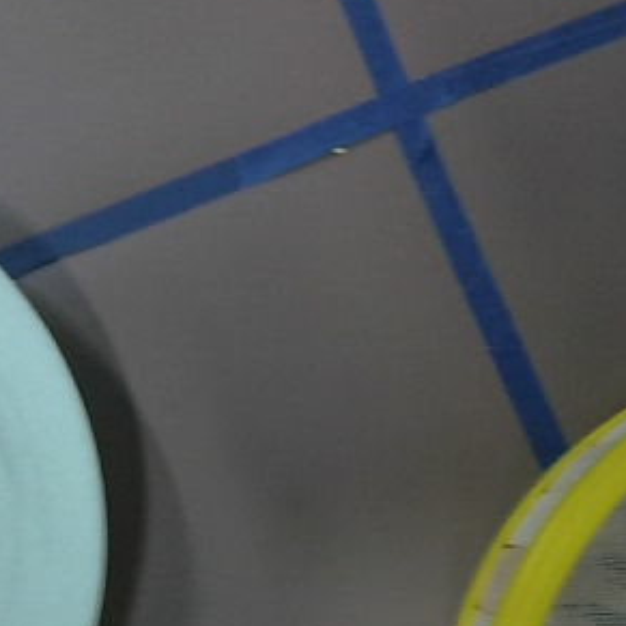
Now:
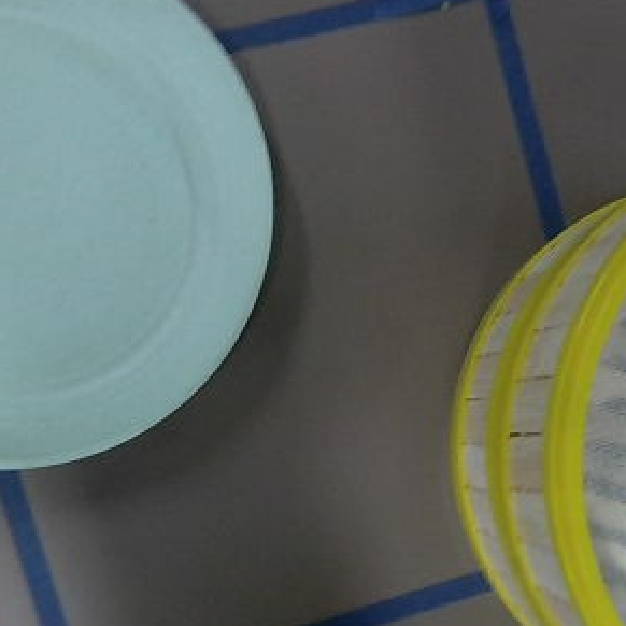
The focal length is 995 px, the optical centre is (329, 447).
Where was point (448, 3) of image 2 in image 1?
[343, 146]
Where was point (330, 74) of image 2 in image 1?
[188, 273]
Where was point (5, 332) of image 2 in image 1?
out of view
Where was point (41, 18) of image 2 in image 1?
out of view
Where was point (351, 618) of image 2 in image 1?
out of view
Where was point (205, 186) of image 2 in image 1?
[20, 461]
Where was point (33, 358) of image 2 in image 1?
out of view
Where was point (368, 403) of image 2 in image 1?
out of view
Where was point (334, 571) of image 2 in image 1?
out of view
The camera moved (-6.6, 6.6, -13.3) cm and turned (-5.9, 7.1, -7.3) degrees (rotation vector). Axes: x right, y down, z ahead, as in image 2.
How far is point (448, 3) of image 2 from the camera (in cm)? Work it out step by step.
In image 1: (343, 146)
Lens distortion: small
Without the rotation = (343, 146) rotated by (5.9, -7.1, 7.3) degrees = (264, 25)
Parallax in x = 264 − 448 = -184 px
Pixels from centre = 264 − 329 = -65 px
Depth = (focal length × move right − pixels from centre × move ahead) ÷ parallax = (995 × (-6.6) − (-65) × (-13.3)) ÷ (-184) = (-6567 − 864.5) ÷ (-184) = -7431.5 ÷ (-184) = 40.4 cm
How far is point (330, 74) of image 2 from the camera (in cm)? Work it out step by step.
In image 1: (188, 273)
Lens distortion: small
Without the rotation = (188, 273) rotated by (5.9, -7.1, 7.3) degrees = (86, 134)
Parallax in x = 86 − 330 = -244 px
Pixels from centre = 86 − 329 = -243 px
Depth = (focal length × move right − pixels from centre × move ahead) ÷ parallax = (995 × (-6.6) − (-243) × (-13.3)) ÷ (-244) = (-6567 − 3231.9) ÷ (-244) = -9798.9 ÷ (-244) = 40.2 cm
